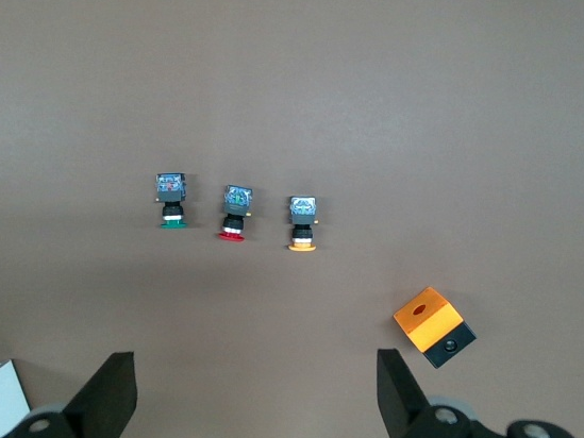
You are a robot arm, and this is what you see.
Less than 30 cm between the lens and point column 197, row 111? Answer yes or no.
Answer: no
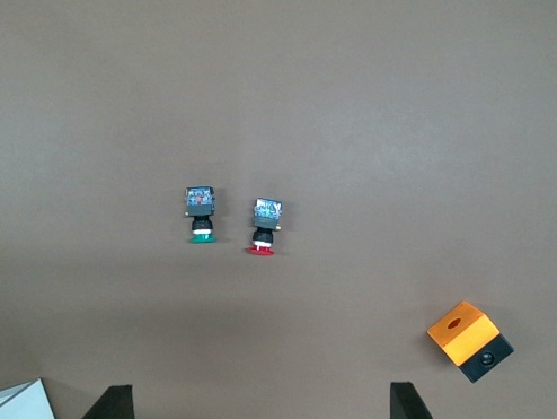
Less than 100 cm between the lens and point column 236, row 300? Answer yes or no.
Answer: yes
